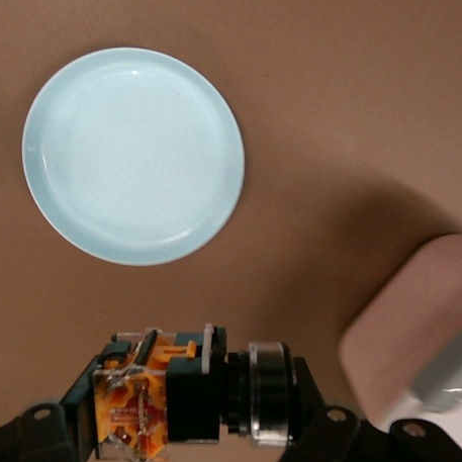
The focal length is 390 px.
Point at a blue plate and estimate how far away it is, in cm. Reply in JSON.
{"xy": [133, 161], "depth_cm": 34.4}
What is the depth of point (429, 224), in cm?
39.8
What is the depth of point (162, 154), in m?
0.34
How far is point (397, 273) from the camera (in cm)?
41.4
